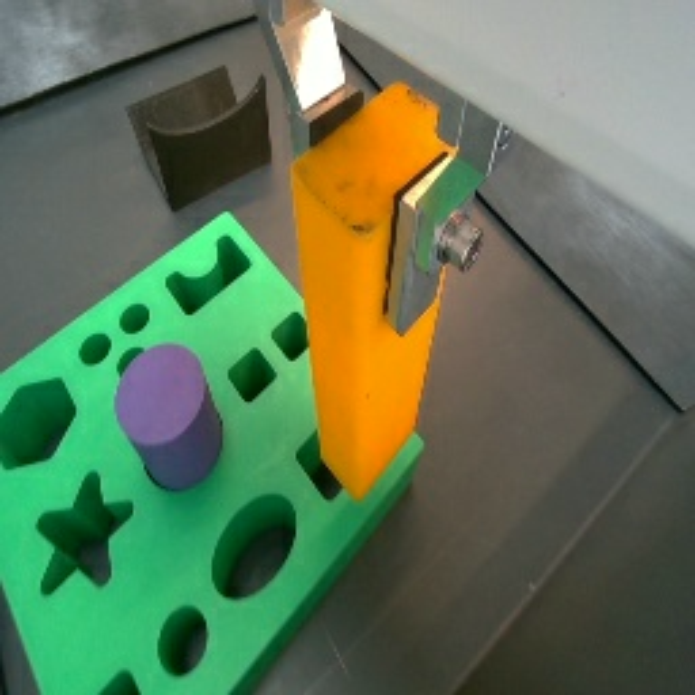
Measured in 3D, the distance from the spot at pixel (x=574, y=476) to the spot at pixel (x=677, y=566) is 113 mm.
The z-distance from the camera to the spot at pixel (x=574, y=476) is 331 mm.
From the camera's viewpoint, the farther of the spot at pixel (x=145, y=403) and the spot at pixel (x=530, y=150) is the spot at pixel (x=530, y=150).
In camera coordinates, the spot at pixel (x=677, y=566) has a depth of 219 mm.
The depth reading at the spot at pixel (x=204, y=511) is 261 mm.
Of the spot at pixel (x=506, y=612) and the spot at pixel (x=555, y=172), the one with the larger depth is the spot at pixel (x=555, y=172).
